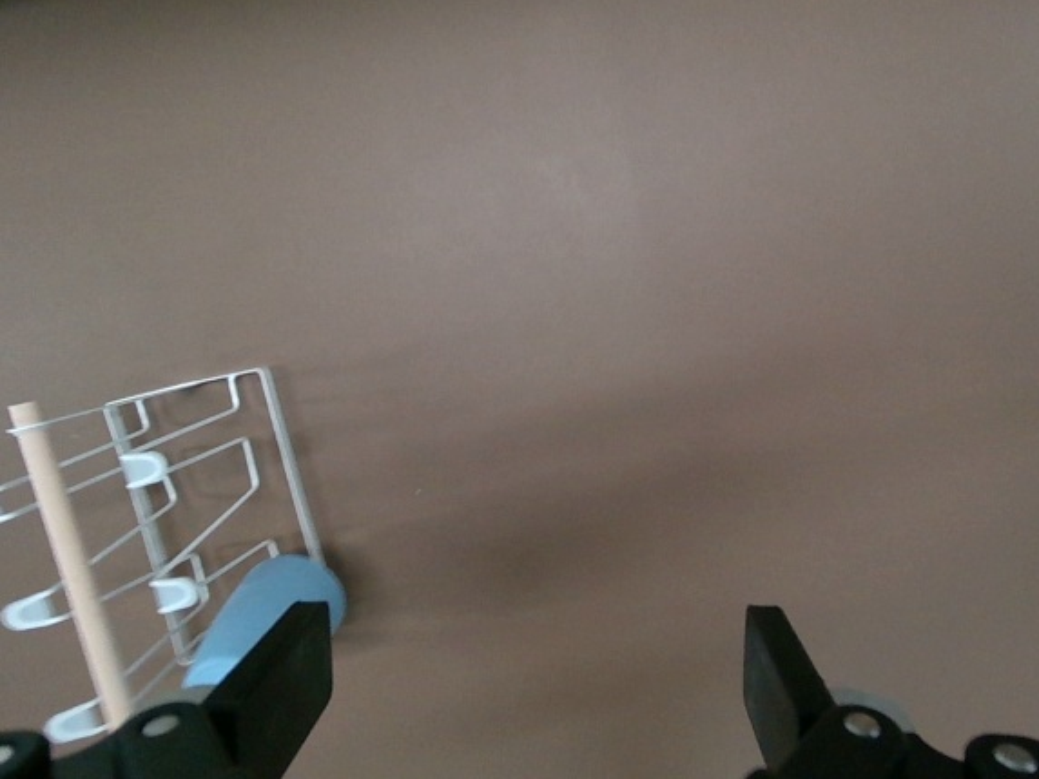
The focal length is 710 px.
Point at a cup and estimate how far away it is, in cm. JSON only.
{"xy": [254, 611], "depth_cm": 47.9}
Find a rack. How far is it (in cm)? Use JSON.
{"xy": [202, 452], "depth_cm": 56.4}
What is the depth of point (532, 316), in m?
0.55
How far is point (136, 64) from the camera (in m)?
0.53
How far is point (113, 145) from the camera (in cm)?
53.5
